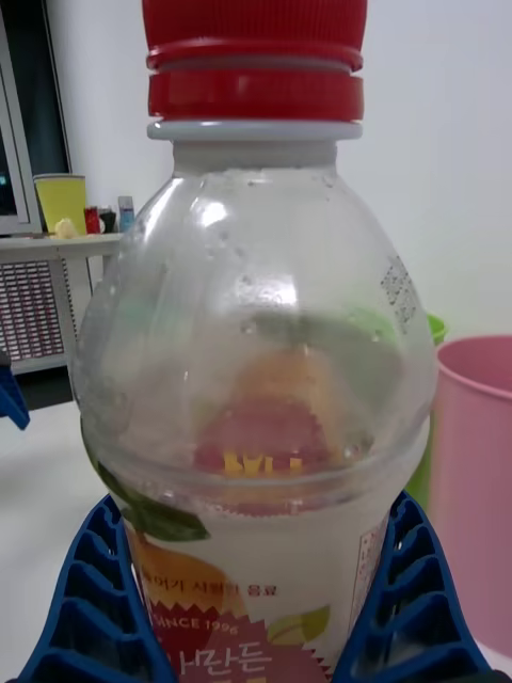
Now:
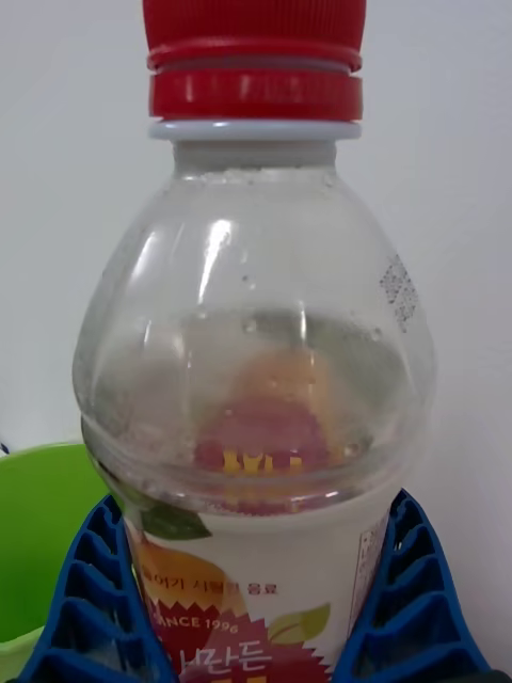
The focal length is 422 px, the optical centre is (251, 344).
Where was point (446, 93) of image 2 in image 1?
out of view
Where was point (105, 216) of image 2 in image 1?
[404, 175]
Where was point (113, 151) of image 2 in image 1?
[420, 132]
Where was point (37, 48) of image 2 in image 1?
[374, 77]
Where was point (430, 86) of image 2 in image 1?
out of view
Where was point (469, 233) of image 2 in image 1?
out of view
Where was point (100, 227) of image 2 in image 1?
[399, 183]
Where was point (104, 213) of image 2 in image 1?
[403, 173]
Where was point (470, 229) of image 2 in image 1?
out of view
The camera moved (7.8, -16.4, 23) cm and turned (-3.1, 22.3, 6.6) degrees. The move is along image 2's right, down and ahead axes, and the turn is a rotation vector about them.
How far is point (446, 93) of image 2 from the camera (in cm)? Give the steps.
Match in image 1: out of view, so can't triangulate
Depth ≈ 21.0 cm
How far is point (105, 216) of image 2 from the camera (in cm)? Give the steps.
Match in image 1: (404, 175)
Lens distortion: small
With the camera's turn undone = (404, 175) rotated by (3.1, -22.3, -6.6) degrees = (215, 151)
Disparity in x = 215 − 105 = 110 px
Pixels from centre = 215 − 251 = -36 px
Depth = (focal length × move right − pixels from centre × move ahead) ÷ disparity = (422 × 7.8 − (-36) × 23) ÷ 110 = (3291.6 − (-828)) ÷ 110 = 4119.6 ÷ 110 = 37.5 cm
